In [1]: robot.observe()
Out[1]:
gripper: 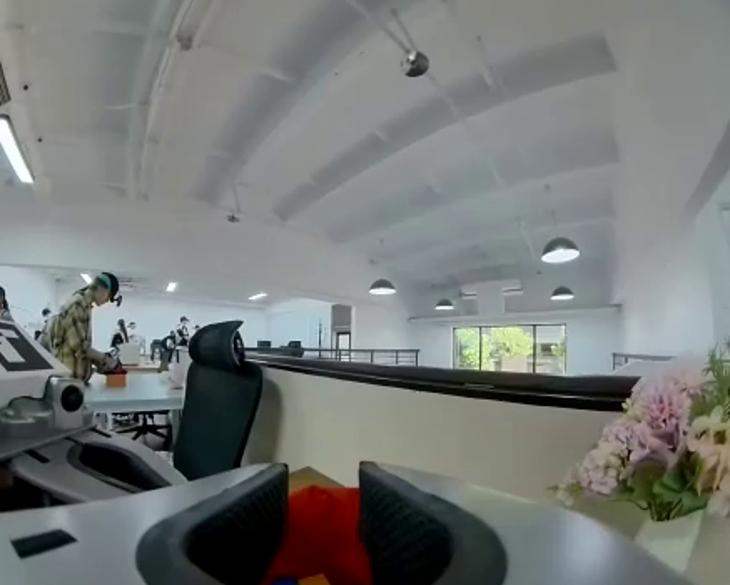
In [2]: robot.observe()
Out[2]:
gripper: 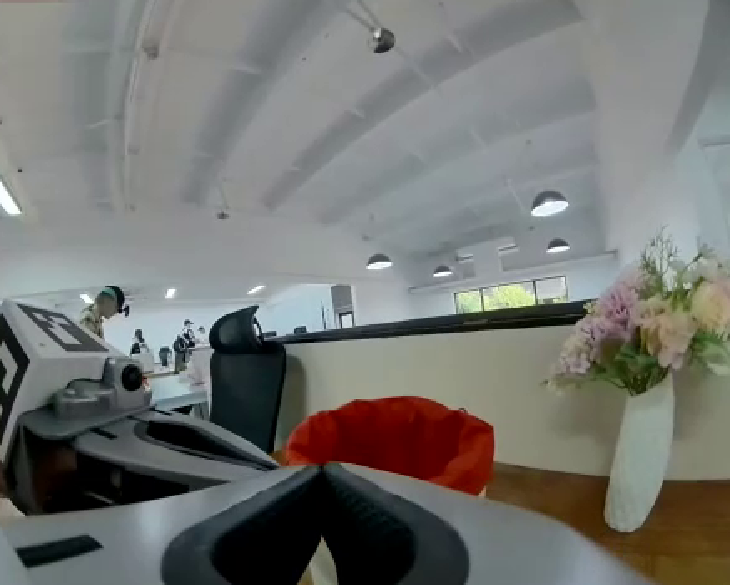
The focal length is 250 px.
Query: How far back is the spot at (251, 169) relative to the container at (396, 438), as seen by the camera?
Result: approximately 326 centimetres
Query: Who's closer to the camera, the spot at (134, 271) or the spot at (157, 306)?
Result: the spot at (134, 271)
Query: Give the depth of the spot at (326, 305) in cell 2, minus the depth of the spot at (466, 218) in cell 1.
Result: 119 centimetres
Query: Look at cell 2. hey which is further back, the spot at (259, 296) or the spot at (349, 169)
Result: the spot at (259, 296)
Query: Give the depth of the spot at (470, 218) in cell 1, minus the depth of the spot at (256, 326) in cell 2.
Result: 360 centimetres
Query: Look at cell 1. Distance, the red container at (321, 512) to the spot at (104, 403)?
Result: approximately 149 centimetres
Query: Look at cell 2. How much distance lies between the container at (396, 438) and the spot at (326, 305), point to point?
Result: approximately 545 centimetres
